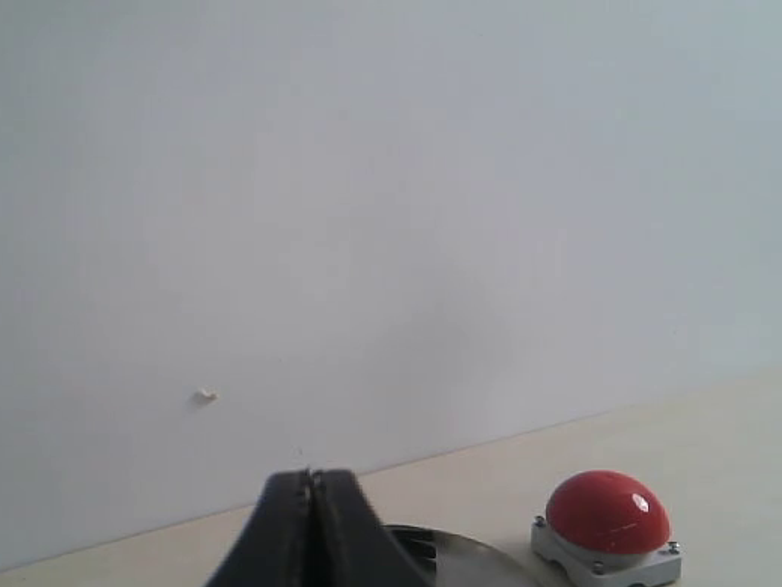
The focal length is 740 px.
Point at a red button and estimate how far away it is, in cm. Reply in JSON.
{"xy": [600, 510], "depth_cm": 56.3}
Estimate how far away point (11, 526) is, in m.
0.655
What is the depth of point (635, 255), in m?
0.792
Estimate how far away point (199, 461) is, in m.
0.697
